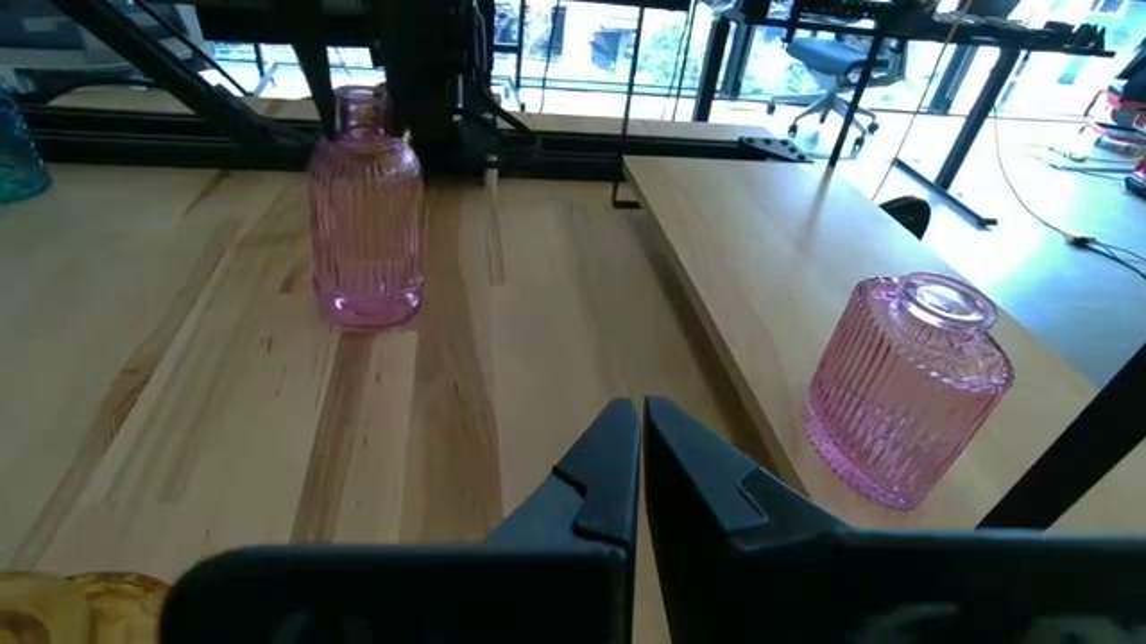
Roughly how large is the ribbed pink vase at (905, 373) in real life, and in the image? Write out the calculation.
Physical span ~ 8.8 cm
Endpoints: (834, 471), (969, 286)
Apparent span = sqrt((969 - 834)**2 + (471 - 286)**2) = 229 px
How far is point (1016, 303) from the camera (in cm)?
213.6
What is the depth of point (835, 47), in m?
3.360
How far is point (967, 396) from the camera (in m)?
0.195
